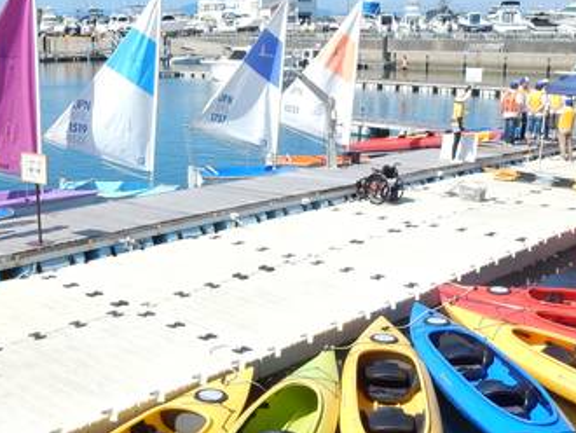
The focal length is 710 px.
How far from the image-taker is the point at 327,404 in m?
9.61

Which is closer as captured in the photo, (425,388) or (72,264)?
(425,388)

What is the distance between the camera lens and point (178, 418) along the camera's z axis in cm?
902

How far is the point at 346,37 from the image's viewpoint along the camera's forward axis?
23481mm

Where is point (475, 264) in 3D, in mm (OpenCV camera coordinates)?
(3953, 983, 15674)

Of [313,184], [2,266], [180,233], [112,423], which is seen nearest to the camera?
[112,423]

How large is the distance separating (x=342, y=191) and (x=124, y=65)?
295 inches

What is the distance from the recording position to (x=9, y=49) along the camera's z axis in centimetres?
1501

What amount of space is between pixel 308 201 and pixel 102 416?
11956 millimetres

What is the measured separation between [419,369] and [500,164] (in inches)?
716

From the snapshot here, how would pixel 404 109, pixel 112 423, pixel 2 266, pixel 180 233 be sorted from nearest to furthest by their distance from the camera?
pixel 112 423
pixel 2 266
pixel 180 233
pixel 404 109

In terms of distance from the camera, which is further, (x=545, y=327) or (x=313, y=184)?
(x=313, y=184)

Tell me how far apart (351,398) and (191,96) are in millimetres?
58568

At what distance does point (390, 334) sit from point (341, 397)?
1806 mm

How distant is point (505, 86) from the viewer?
235 ft

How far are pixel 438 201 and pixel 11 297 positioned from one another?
41.6 feet

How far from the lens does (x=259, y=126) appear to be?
2276 centimetres

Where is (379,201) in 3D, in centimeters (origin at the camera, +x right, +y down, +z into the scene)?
(255, -45, 2038)

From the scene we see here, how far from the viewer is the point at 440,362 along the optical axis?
11.1 m

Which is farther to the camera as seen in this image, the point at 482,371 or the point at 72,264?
the point at 72,264

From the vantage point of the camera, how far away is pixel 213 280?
550 inches

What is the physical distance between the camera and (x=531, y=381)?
10.4 meters

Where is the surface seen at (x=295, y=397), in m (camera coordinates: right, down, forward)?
(0.08, 2.40, 9.83)
